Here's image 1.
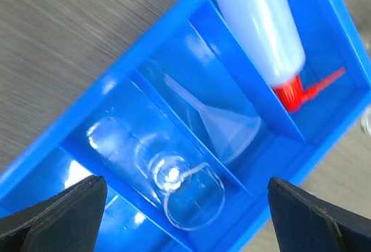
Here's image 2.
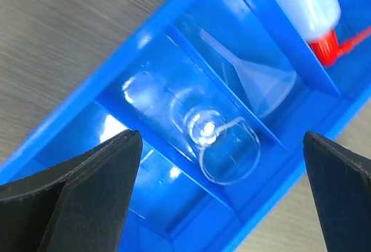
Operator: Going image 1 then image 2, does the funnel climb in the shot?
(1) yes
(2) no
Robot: (1)
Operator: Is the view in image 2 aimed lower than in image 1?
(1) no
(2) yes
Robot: (2)
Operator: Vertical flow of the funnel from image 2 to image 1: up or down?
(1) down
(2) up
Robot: (1)
